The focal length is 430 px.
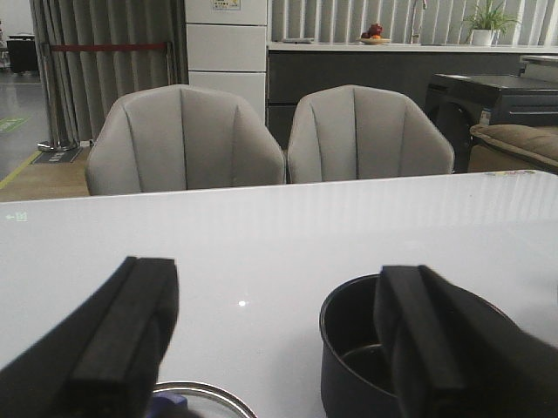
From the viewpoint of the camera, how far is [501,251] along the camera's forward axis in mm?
678

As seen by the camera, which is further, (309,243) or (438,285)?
(309,243)

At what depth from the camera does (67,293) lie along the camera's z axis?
21.63 inches

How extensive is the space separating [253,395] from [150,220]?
1.401ft

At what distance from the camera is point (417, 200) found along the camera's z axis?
0.864 metres

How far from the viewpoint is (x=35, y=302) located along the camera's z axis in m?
0.528

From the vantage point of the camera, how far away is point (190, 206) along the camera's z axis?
0.812 m

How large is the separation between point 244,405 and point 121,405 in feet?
1.097

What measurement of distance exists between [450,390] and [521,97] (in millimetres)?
2156

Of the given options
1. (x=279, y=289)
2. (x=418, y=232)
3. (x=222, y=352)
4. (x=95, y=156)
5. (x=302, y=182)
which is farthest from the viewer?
(x=302, y=182)

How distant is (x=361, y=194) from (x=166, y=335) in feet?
2.668

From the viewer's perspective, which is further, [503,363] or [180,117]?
[180,117]

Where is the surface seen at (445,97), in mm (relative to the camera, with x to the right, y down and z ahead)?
(873, -487, 2260)

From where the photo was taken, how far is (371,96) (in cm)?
127.7

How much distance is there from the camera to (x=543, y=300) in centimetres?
54.9

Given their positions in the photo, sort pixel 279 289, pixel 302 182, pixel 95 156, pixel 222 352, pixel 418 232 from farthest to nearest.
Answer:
pixel 302 182
pixel 95 156
pixel 418 232
pixel 279 289
pixel 222 352

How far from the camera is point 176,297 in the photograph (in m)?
0.106

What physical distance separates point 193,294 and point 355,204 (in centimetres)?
40.7

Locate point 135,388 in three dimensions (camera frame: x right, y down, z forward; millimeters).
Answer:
(-26, 36, 77)

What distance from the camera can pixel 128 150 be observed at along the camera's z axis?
106.7 centimetres

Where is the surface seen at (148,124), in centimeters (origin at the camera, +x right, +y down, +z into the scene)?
(-33.7, -16.7, 110.4)

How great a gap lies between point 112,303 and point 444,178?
3.284 feet

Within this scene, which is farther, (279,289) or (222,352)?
(279,289)
